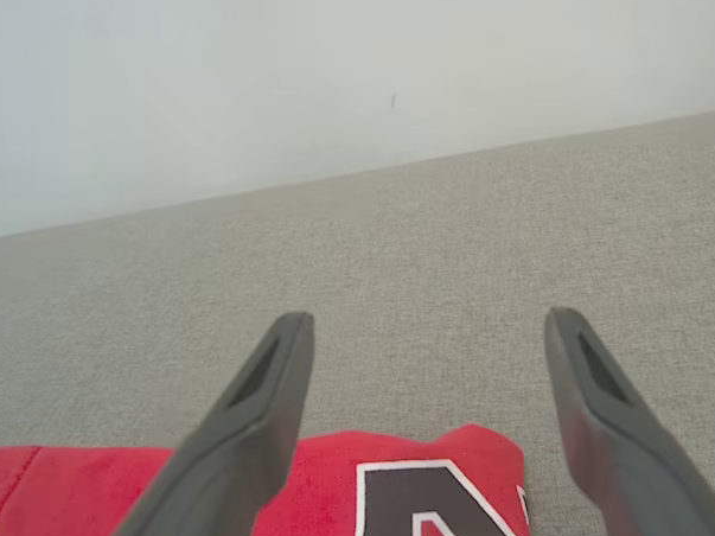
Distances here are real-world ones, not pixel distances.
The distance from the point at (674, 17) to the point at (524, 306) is 396 mm.
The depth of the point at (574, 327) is 98 mm.
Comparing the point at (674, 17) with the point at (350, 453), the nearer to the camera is the point at (350, 453).
